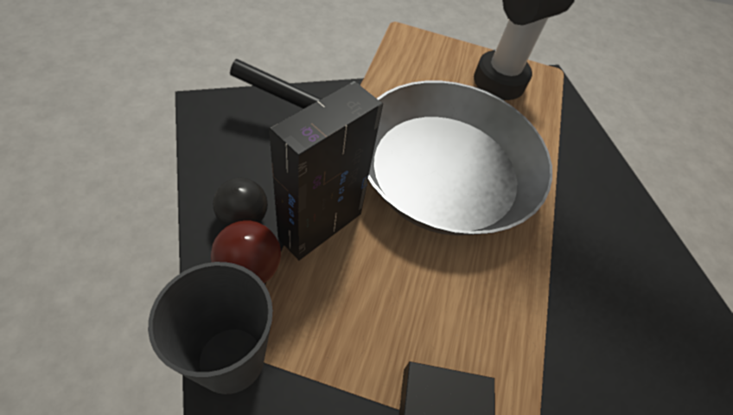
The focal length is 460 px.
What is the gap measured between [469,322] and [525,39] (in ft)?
1.257

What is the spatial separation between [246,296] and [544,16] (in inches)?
19.25

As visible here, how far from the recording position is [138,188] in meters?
1.465

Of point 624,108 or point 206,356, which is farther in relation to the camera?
point 624,108

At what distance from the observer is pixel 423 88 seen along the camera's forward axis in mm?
613

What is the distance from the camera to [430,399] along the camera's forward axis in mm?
398

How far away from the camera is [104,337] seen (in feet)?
3.930

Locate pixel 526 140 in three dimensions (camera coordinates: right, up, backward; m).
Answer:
(0.208, 0.087, -0.591)

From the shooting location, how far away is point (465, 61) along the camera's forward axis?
720 mm

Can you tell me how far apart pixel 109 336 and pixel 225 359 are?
0.973m

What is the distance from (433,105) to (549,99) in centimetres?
19.7

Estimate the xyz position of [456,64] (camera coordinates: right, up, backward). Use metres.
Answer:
(0.141, 0.224, -0.713)

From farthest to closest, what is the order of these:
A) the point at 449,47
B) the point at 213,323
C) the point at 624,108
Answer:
the point at 624,108 > the point at 449,47 > the point at 213,323

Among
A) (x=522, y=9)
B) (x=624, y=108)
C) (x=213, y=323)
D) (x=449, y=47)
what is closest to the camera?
(x=213, y=323)

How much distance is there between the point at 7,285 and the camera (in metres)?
1.243

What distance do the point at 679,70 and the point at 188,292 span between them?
2.577m

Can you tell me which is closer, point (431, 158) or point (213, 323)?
point (213, 323)

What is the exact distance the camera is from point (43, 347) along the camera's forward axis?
3.829 feet

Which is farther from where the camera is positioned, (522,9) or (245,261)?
(522,9)

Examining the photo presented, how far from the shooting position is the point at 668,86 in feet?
6.951

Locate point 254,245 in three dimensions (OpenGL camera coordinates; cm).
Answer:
(-10.4, -3.5, -42.3)

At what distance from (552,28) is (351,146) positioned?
2254mm

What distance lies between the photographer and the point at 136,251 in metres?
1.344
